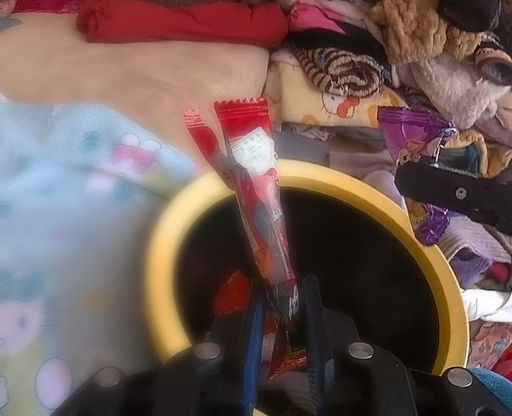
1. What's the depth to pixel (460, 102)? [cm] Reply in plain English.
Pixel (460, 102) is at a depth of 64.9 cm.
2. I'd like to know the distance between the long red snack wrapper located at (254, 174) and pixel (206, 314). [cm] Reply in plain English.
The vector from the long red snack wrapper located at (254, 174) to pixel (206, 314) has a length of 29.8 cm.
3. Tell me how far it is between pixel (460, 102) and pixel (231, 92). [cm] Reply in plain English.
distance from pixel (460, 102) to pixel (231, 92) is roughly 55.9 cm
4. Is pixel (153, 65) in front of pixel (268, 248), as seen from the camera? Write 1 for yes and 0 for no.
0
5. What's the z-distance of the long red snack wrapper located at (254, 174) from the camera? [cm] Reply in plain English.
As far as I can tell, the long red snack wrapper located at (254, 174) is 9.9 cm from the camera.
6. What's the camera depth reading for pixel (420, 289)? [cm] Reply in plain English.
Pixel (420, 289) lies at roughly 28.7 cm from the camera.
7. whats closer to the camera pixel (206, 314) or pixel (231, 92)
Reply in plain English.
Depth-wise, of pixel (206, 314) and pixel (231, 92), the nearer is pixel (206, 314).
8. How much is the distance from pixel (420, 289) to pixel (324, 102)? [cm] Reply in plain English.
The segment joining pixel (420, 289) and pixel (324, 102) has a length of 60.1 cm.
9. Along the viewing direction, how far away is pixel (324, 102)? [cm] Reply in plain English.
From the viewpoint of this photo, pixel (324, 102) is 77.5 cm away.
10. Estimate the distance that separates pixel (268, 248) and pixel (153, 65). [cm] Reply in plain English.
Straight-line distance, pixel (268, 248) to pixel (153, 65): 56.0 cm.
